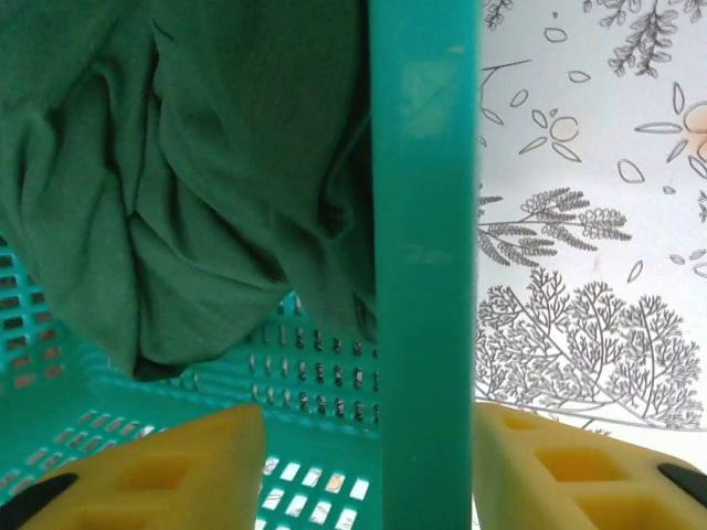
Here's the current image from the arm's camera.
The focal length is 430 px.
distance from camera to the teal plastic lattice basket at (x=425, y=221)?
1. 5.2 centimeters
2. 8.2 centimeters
1
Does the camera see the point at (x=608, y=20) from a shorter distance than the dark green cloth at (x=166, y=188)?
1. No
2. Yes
2
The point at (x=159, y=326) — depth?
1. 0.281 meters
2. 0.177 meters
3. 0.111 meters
2
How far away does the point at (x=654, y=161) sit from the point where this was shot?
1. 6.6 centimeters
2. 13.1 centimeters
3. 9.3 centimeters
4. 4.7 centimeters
2
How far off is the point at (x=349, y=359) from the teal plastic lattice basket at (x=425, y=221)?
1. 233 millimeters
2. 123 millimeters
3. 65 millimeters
2
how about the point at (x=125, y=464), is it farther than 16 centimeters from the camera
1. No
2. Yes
1
